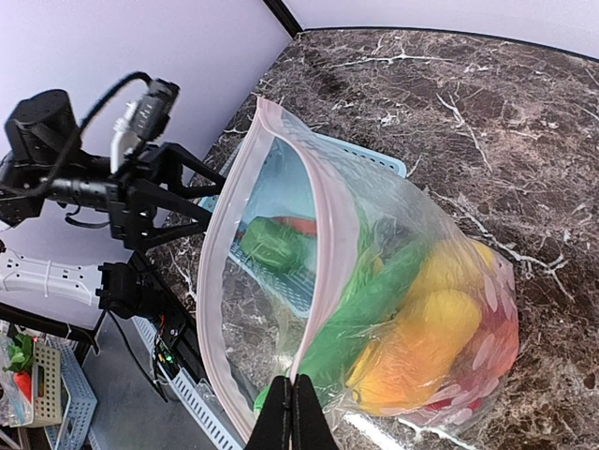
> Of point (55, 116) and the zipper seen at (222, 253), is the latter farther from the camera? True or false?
False
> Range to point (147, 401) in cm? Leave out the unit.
52.2
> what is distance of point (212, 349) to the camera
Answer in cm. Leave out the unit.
15.5
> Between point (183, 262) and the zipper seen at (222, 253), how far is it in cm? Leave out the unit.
48.6
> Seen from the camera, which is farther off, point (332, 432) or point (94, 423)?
point (94, 423)
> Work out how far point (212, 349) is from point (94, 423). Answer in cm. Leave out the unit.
75.9
